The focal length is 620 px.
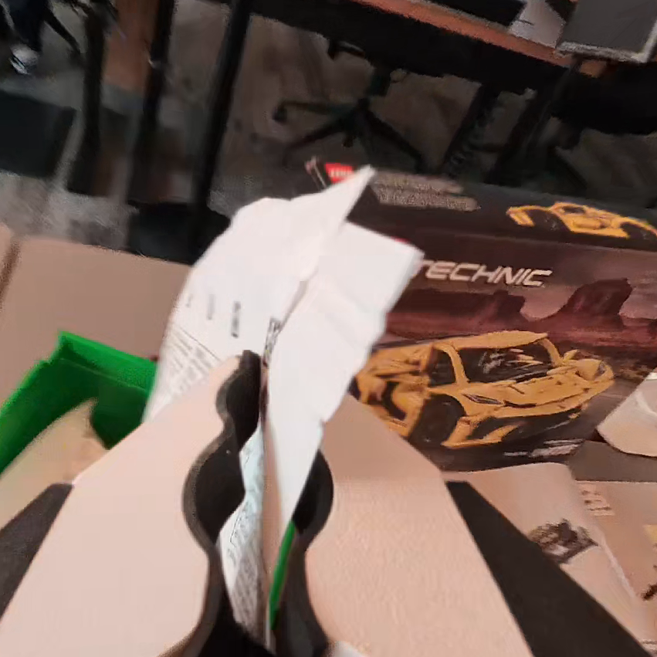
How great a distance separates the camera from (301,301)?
120 millimetres

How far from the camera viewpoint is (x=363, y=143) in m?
2.720

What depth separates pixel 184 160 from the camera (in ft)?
7.545

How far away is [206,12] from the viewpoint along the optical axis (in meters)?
3.450

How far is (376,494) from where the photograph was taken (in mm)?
93

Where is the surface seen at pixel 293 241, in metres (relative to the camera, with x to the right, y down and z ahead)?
(-0.008, -0.017, 0.133)

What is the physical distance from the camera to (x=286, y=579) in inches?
3.03

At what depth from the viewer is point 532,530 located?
1.936 ft

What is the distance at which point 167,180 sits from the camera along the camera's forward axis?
85.52 inches

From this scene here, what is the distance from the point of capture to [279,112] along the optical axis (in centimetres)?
275.5

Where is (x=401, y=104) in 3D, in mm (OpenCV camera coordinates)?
(321, -1057, 3356)
